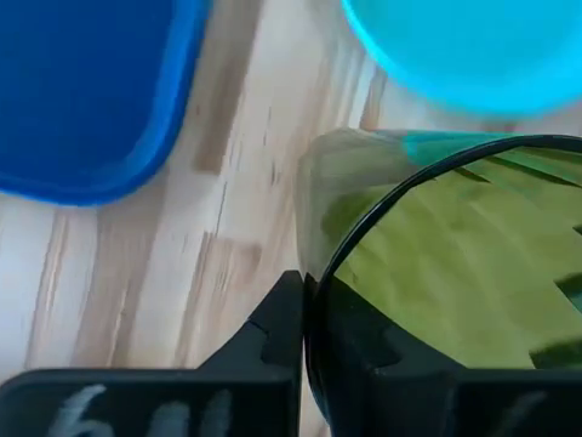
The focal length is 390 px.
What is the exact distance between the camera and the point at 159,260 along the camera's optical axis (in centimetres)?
28.2

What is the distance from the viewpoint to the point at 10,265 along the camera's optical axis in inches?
10.25

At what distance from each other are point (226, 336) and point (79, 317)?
0.352 feet

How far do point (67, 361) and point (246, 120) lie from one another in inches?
8.58

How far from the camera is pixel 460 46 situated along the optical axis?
296 mm

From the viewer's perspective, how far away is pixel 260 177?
0.290m

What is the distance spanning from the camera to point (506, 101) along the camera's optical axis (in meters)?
0.287

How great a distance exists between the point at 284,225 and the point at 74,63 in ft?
0.593

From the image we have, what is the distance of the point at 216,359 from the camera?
0.195 feet

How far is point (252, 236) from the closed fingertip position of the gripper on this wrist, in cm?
18.7

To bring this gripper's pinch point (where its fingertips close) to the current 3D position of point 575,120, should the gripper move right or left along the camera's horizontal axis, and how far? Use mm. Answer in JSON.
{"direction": "right", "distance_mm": 230}

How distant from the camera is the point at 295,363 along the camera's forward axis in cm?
6.0

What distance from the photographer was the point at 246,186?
0.288 metres

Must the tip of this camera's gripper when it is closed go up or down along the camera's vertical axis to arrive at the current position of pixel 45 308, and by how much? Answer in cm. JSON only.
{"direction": "down", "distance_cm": 4.4}

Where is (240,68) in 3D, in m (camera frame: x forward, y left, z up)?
(0.277, 0.036, 0.106)

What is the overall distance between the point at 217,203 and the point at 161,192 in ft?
0.132

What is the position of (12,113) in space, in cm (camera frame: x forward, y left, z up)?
(24.9, 18.3, 6.9)

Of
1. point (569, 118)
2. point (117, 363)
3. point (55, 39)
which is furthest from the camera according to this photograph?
point (569, 118)

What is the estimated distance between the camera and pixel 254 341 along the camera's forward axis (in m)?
0.066

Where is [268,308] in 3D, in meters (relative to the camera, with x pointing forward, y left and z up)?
(0.080, 0.005, -0.018)

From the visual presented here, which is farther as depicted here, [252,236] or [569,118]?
[569,118]

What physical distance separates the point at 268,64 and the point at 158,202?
0.126 metres

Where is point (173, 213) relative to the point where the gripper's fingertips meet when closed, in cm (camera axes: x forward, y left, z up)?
(17.0, 9.0, 2.4)

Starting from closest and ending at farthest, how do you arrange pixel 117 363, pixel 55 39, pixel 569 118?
pixel 55 39 < pixel 117 363 < pixel 569 118

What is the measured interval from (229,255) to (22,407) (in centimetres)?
25.9

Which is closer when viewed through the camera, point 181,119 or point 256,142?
point 181,119
